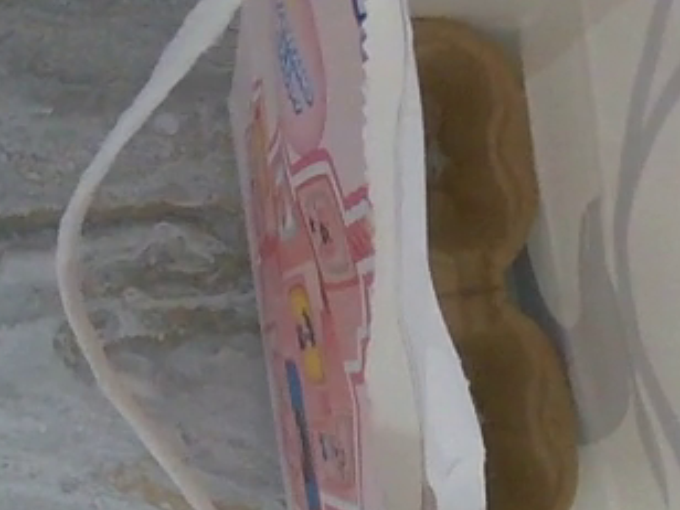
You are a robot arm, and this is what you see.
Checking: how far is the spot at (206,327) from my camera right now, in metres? About 0.383 m from the camera.
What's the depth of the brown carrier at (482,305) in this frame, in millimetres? Approximately 313 mm.
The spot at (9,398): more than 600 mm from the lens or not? no
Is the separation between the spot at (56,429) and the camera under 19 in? yes
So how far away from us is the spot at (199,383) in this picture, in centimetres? Approximately 37.9 cm.
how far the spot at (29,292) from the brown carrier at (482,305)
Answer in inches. roughly 7.8 in
